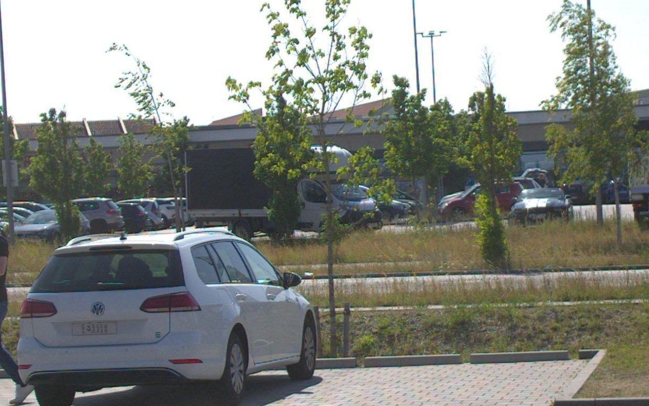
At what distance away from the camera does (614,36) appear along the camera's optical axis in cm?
5160

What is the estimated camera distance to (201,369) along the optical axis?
1434 cm

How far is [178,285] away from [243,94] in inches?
359

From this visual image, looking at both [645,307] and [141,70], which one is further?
[141,70]

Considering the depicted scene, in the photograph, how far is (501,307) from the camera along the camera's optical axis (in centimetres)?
2691

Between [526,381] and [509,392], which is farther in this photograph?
[526,381]

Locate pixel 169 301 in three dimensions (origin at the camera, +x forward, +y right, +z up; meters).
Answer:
(14.40, -1.22, -0.77)

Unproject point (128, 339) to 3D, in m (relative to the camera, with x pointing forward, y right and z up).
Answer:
(14.41, -1.55, -1.07)

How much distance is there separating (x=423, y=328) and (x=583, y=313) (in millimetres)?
2334

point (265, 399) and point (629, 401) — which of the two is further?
point (265, 399)

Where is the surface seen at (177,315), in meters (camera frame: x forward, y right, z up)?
(14.38, -1.16, -0.88)

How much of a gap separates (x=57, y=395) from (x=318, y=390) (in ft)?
8.26

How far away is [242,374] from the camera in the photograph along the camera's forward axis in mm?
14969

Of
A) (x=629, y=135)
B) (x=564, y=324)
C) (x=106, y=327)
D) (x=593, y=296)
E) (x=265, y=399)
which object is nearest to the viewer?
(x=106, y=327)

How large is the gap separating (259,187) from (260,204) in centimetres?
59

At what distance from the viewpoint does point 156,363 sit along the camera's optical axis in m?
14.3

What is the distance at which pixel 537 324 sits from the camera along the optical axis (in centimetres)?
2623

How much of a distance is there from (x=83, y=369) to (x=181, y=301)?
0.94 meters

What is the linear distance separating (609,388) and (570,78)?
37.7 meters

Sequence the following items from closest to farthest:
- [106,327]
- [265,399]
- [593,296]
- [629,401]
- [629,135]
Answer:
[629,401]
[106,327]
[265,399]
[593,296]
[629,135]

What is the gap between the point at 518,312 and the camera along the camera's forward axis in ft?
88.1

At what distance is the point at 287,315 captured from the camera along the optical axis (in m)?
16.3

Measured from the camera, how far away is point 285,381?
17617mm
